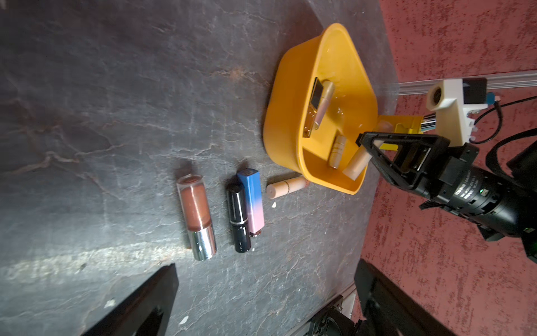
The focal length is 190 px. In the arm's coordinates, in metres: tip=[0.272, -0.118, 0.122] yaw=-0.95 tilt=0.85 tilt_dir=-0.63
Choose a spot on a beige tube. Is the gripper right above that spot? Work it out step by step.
Beige tube: at (286, 188)
Spot straight below the gripper: (180, 209)
Gap right in the image ≈ 0.142 m
Gap up in the image ≈ -0.017 m (as if seen from straight overhead; perspective puts the point's pixel above the landing spot)
Image right, in the arm's axes = (cos(yaw), sin(yaw)) = (cos(-0.95), sin(-0.95)) = (0.582, -0.813)
Image up, in the arm's axes = (-sin(yaw), cos(yaw)) = (0.813, 0.582)
Move = gap right × image right + gap up × image up = 0.142 × (0.582, -0.813) + (-0.017) × (0.813, 0.582) = (0.069, -0.125) m
Goal = tip + move = (0.272, -0.118) + (0.069, -0.125) = (0.341, -0.243) m
Length of the move = √(0.069² + (-0.125)²) = 0.143 m
Lined up (within 0.02 m)? 0.143 ≥ 0.02, so no
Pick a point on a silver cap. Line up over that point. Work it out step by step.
Silver cap: at (203, 244)
Spot straight below the gripper: (180, 209)
Gap right in the image ≈ 0.014 m
Gap up in the image ≈ -0.034 m
Image right, in the arm's axes = (cos(yaw), sin(yaw)) = (cos(-0.95), sin(-0.95)) = (0.582, -0.813)
Image up, in the arm's axes = (-sin(yaw), cos(yaw)) = (0.813, 0.582)
Move = gap right × image right + gap up × image up = 0.014 × (0.582, -0.813) + (-0.034) × (0.813, 0.582) = (-0.019, -0.031) m
Goal = tip + move = (0.272, -0.118) + (-0.019, -0.031) = (0.253, -0.149) m
Length of the move = √((-0.019)² + (-0.031)²) = 0.036 m
Lined up before moving (within 0.02 m)? 0.036 ≥ 0.02, so no
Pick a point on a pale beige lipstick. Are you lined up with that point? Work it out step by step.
Pale beige lipstick: at (357, 164)
Spot straight below the gripper: (180, 209)
Gap right in the image ≈ 0.247 m
Gap up in the image ≈ 0.007 m
Image right, in the arm's axes = (cos(yaw), sin(yaw)) = (cos(-0.95), sin(-0.95)) = (0.582, -0.813)
Image up, in the arm's axes = (-sin(yaw), cos(yaw)) = (0.813, 0.582)
Move = gap right × image right + gap up × image up = 0.247 × (0.582, -0.813) + 0.007 × (0.813, 0.582) = (0.149, -0.197) m
Goal = tip + move = (0.272, -0.118) + (0.149, -0.197) = (0.421, -0.315) m
Length of the move = √(0.149² + (-0.197)²) = 0.247 m
Lined up (within 0.02 m)? 0.247 ≥ 0.02, so no
